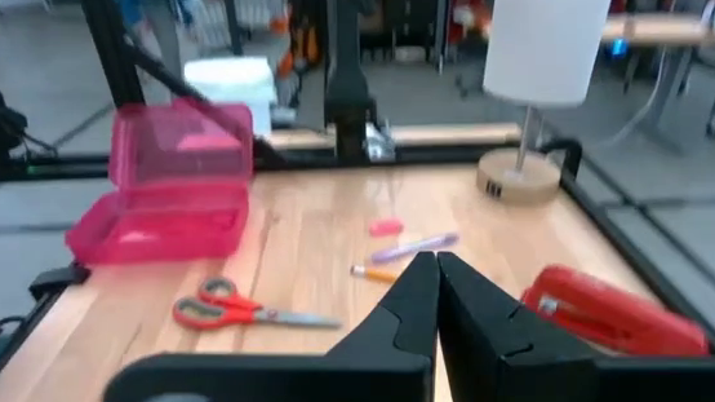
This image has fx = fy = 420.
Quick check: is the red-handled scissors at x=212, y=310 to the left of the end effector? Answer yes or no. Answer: Yes
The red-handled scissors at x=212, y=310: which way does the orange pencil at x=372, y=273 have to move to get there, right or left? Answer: Left
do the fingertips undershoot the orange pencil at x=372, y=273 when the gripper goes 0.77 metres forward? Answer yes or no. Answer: No
